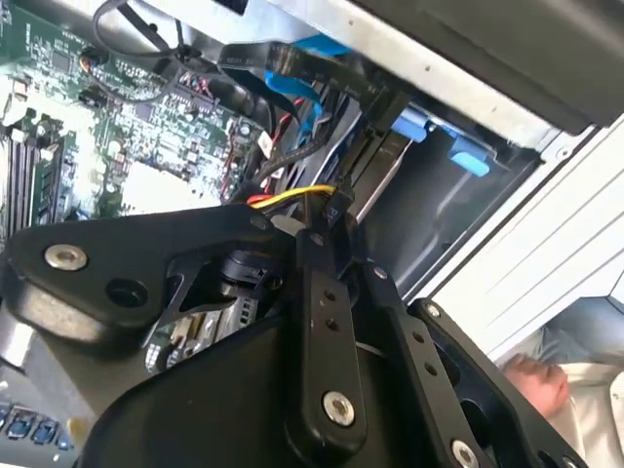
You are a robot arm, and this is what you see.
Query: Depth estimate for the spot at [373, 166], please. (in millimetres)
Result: 164 mm
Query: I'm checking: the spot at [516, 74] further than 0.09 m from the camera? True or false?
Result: true
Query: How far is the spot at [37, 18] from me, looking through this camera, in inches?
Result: 9.8 in
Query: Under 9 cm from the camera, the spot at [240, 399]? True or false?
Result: true
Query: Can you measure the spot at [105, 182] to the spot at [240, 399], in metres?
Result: 0.309 m
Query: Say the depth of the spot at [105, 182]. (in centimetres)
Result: 32.0 cm
